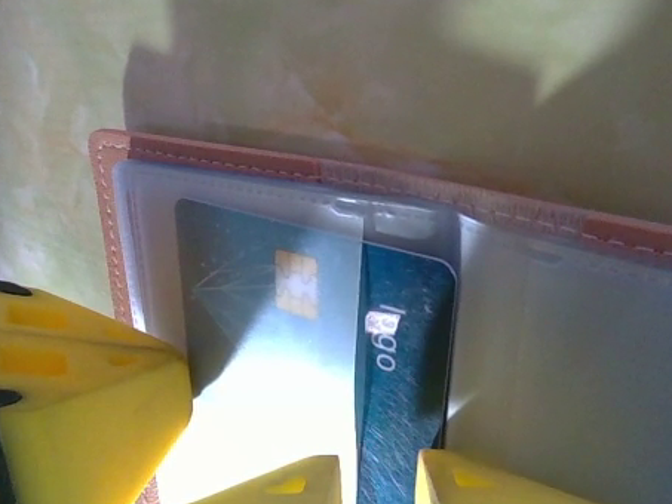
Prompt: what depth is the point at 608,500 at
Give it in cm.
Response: 8.0 cm

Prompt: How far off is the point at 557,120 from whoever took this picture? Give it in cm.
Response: 7.2 cm

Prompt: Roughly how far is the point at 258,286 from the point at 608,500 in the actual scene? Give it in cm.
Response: 6.6 cm

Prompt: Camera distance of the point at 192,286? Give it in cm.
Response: 11.9 cm

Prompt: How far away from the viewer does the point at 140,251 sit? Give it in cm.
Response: 12.8 cm

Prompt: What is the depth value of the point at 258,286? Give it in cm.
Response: 10.7 cm

